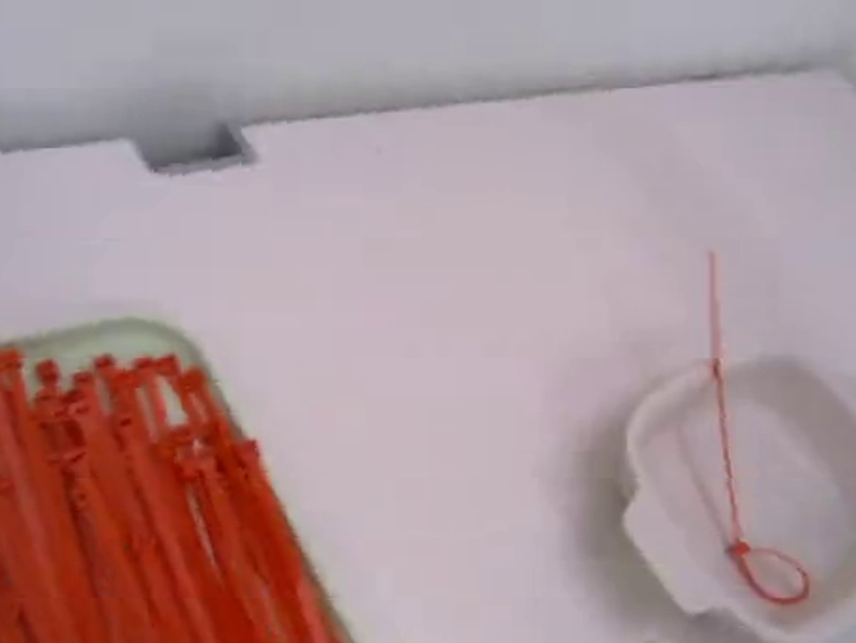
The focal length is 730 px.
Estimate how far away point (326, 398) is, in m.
0.366
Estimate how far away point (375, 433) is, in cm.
36.4
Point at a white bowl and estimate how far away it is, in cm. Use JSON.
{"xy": [826, 497], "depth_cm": 44.6}
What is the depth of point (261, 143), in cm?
45.0
